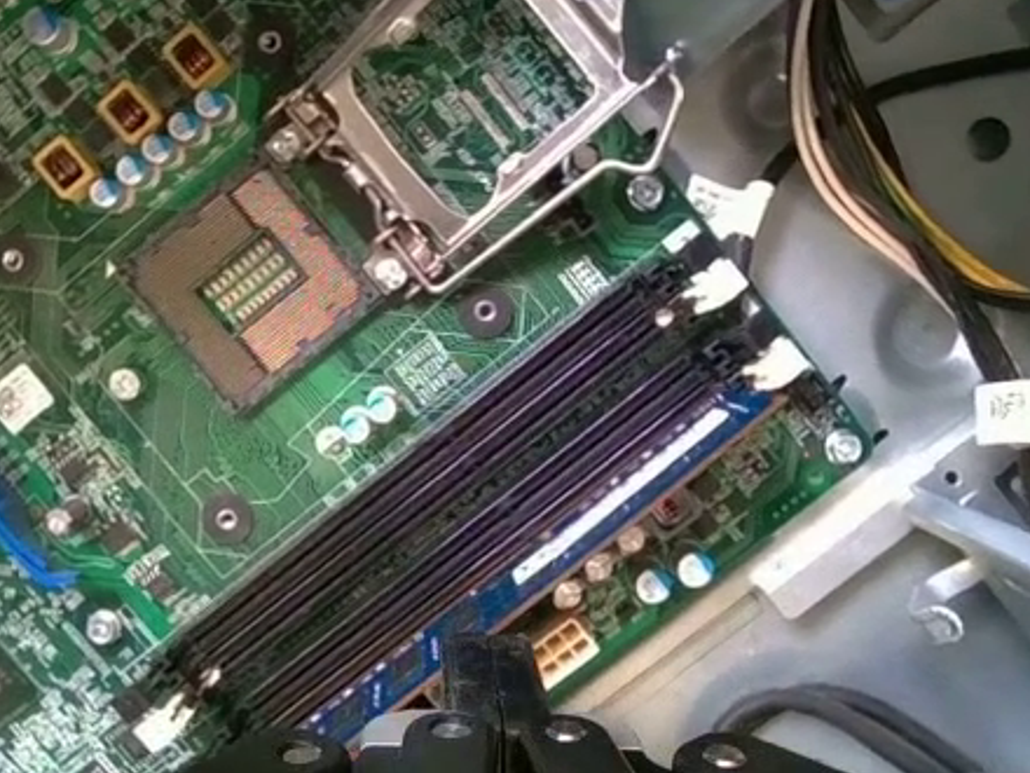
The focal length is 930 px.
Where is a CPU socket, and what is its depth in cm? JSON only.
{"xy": [246, 286], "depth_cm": 20.6}
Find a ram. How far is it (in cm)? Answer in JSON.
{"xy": [633, 500], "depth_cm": 18.1}
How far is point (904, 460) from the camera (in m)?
0.217
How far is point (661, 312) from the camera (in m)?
0.200
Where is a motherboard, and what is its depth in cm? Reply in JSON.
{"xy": [445, 357], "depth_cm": 20.7}
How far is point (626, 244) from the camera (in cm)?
20.4
